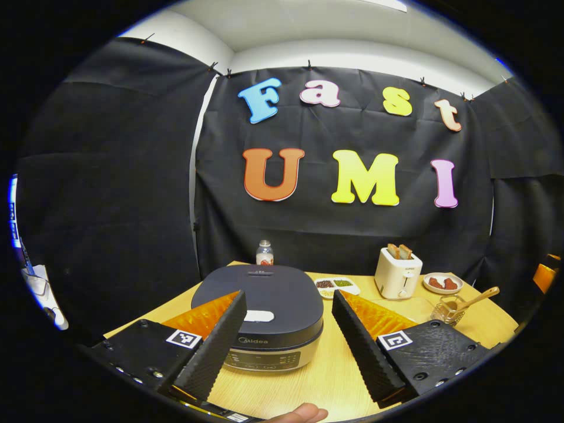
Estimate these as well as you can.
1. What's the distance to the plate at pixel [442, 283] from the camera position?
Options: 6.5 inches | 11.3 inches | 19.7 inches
19.7 inches
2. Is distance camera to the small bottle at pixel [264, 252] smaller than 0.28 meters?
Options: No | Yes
No
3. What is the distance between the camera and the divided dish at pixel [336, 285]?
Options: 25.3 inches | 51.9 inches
25.3 inches
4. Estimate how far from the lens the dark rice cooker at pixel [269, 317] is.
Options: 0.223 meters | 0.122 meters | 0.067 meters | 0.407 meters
0.223 meters
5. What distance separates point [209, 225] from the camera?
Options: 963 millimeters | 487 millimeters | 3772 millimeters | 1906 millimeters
963 millimeters
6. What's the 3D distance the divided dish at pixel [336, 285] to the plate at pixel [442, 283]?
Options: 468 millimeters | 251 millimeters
468 millimeters
